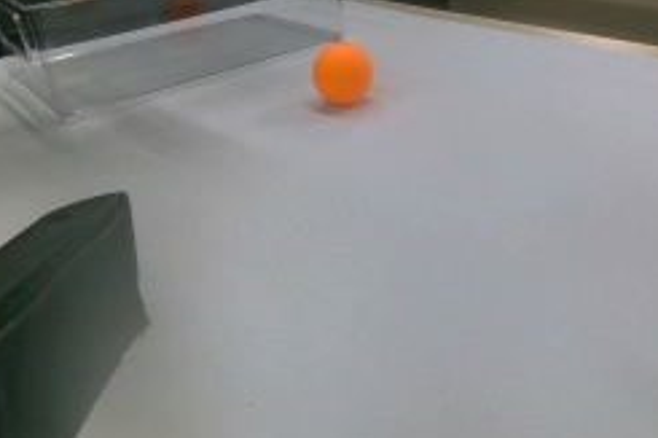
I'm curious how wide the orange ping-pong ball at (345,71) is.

My estimate is 4.0 centimeters.

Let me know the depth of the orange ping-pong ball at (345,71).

It's 37.1 centimeters away.

